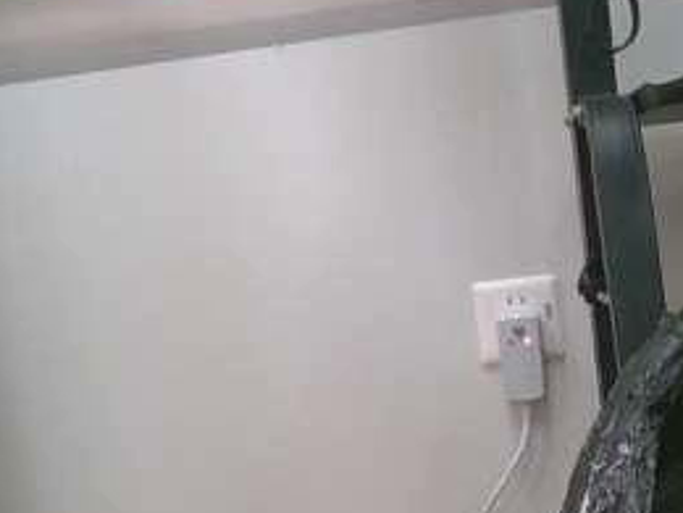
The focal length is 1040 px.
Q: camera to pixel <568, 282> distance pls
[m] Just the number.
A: 1.034
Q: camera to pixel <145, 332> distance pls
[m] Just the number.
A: 1.111
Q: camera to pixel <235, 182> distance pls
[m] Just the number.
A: 1.083
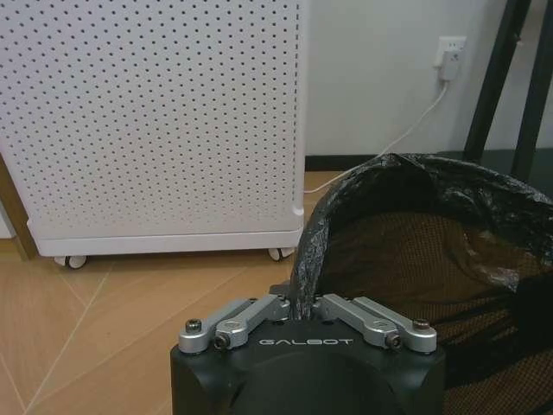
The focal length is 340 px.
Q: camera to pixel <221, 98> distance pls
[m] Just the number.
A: 0.569
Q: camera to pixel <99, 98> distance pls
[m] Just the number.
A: 0.556
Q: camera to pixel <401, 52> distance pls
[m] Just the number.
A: 1.039
